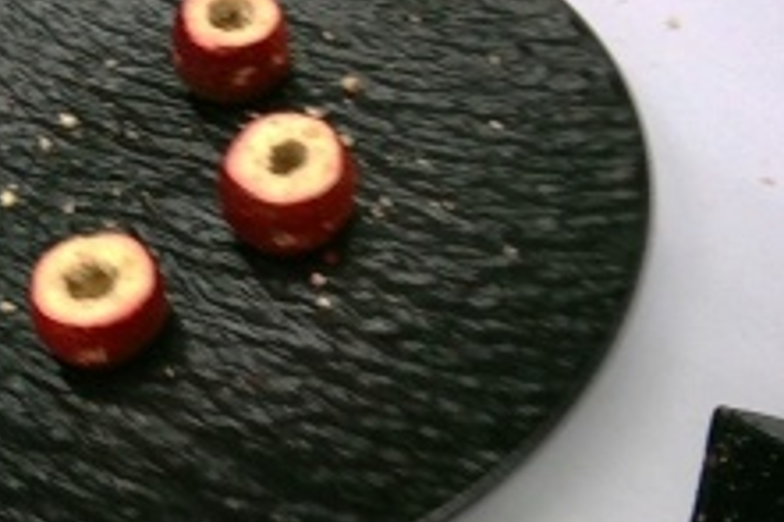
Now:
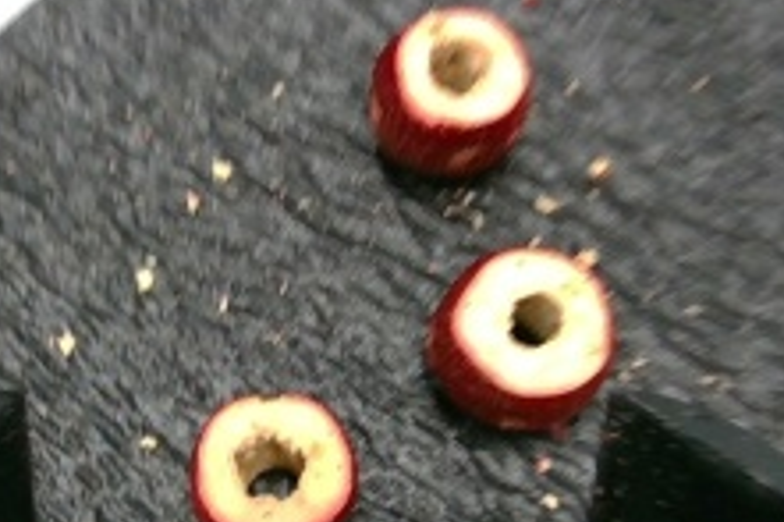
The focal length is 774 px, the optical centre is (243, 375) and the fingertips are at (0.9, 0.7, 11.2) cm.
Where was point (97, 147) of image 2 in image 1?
out of view
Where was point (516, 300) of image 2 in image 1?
[272, 146]
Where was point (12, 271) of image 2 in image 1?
out of view
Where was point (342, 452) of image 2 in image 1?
[147, 263]
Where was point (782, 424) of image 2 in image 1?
[492, 222]
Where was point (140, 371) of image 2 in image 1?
[3, 261]
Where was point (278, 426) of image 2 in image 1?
[96, 252]
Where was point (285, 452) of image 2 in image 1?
[104, 272]
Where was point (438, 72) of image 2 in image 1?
[215, 19]
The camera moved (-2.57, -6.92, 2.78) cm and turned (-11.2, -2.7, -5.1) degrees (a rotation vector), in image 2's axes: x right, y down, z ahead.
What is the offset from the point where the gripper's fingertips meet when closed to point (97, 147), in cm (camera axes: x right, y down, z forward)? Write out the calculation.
Same point in image 1: out of view, so can't triangulate
Depth ≈ 17.2 cm
Right of the camera = (x − centre x) × depth ÷ focal length = (97 − 243) × 17.2 ÷ 774 = -3.2 cm
Down from the camera = (y − centre y) × depth ÷ focal length = (147 − 375) × 17.2 ÷ 774 = -5.1 cm
Offset = (right, down, depth) − fingertips = (-3.2, -5.1, 17.2) − (0.9, 0.7, 11.2) = (-4.1, -5.8, 6.0) cm
Between the fingers? no
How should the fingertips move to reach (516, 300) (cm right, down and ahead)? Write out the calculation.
Same point in image 1: (272, 146)
Lens distortion: small
Without the rotation = (272, 146) rotated by (11.2, 2.7, 5.1) degrees = (342, -26)
Parallax in y = -26 − 300 = -326 px
Pixels from centre = -26 − 375 = -401 px
Depth = (focal length × move down − pixels from centre × move ahead) ÷ parallax = (774 × (-6.92) − (-401) × 2.78) ÷ (-326) = (-5356.08 − (-1114.78)) ÷ (-326) = -4241.3 ÷ (-326) = 13.0 cm
Right of the camera = (x − centre x) × depth ÷ focal length = (516 − 243) × 13.0 ÷ 774 = 4.6 cm
Down from the camera = (y − centre y) × depth ÷ focal length = (300 − 375) × 13.0 ÷ 774 = -1.3 cm
Offset = (right, down, depth) − fingertips = (4.6, -1.3, 13.0) − (0.9, 0.7, 11.2) = (3.7, -2.0, 1.8) cm
Between the fingers? no
